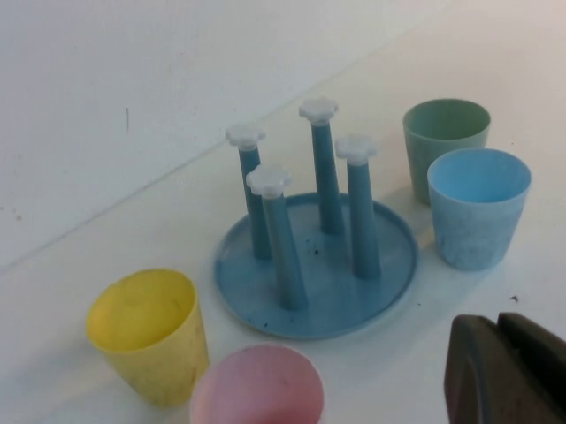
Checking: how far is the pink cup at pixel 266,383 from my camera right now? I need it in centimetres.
34.8

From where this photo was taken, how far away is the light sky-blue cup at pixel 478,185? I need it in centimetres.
47.6

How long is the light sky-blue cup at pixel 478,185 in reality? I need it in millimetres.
104

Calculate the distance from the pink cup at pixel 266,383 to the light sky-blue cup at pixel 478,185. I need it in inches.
10.3

